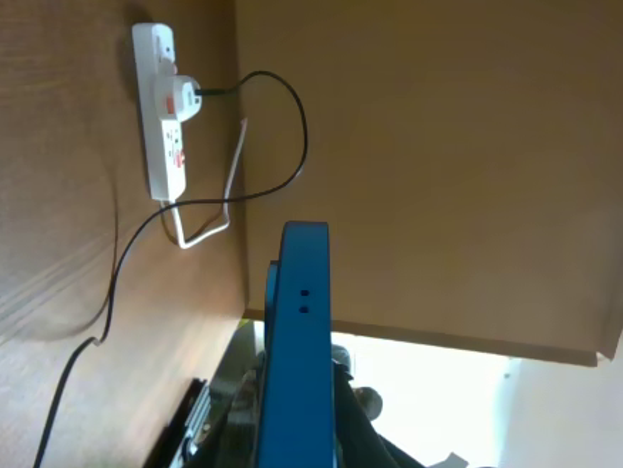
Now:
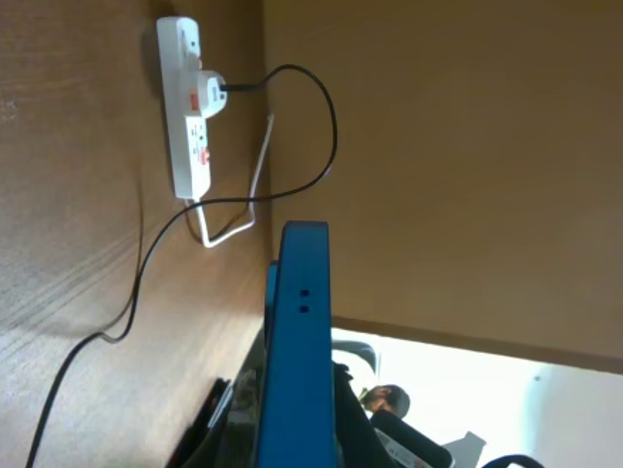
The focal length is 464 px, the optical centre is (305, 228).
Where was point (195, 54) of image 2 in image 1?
[170, 60]
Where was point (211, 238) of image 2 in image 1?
[186, 239]
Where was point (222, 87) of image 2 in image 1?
[197, 91]
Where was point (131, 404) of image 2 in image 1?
[109, 402]
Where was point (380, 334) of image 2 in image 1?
[355, 334]
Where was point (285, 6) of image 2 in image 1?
[257, 13]
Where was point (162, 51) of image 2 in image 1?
[138, 57]
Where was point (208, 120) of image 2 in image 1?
[183, 123]
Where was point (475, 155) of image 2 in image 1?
[441, 158]
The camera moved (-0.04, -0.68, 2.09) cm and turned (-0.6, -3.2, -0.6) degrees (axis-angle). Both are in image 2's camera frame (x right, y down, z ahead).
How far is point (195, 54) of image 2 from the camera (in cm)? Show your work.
Match in image 1: (170, 60)
Lens distortion: small
Without the rotation = (170, 60) rotated by (0.6, 3.2, 0.6) degrees = (199, 56)
Shift in x = 199 − 195 = 4 px, too small to triangulate
Depth ≈ 53.1 cm
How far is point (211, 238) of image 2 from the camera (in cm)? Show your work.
Match in image 1: (186, 239)
Lens distortion: small
Without the rotation = (186, 239) rotated by (0.6, 3.2, 0.6) degrees = (213, 233)
Shift in y = 233 − 238 = -5 px, too small to triangulate
Depth ≈ 68.1 cm
